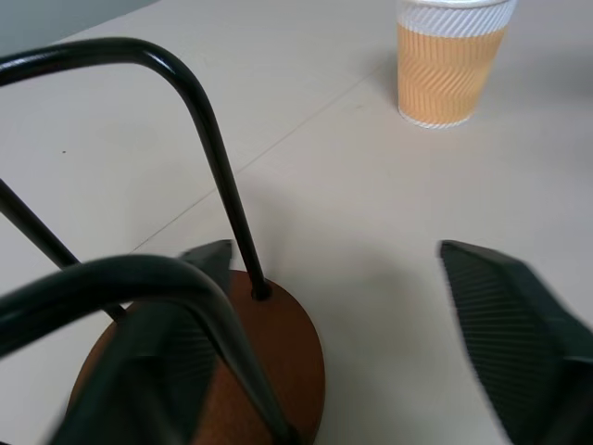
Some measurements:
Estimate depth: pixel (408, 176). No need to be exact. Depth: 23 cm.
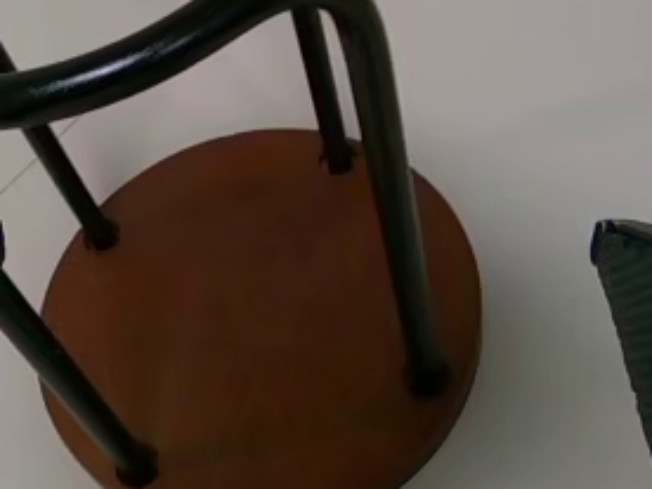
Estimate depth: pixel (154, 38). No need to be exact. Depth: 10 cm.
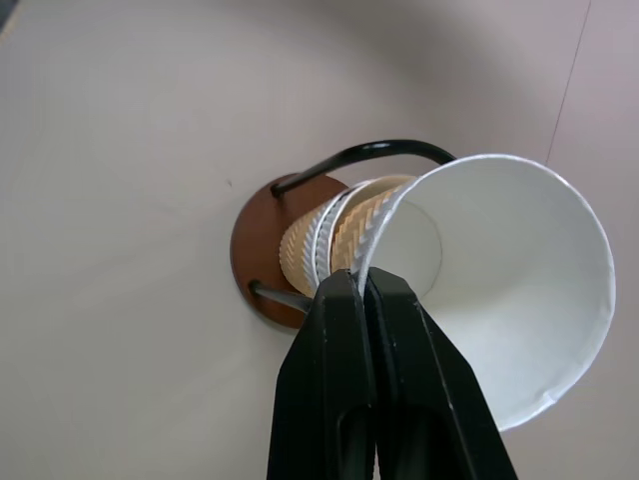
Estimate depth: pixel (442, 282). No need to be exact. Depth: 16 cm.
